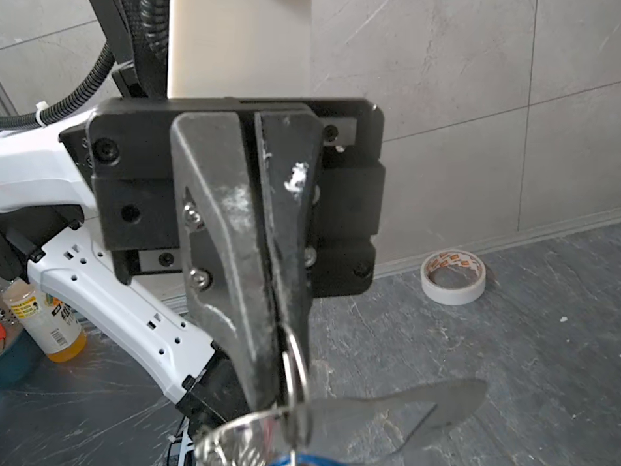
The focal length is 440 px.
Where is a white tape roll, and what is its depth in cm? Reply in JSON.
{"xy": [454, 271], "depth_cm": 67.0}
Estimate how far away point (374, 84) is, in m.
0.634
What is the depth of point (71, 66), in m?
0.594
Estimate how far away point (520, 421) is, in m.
0.483
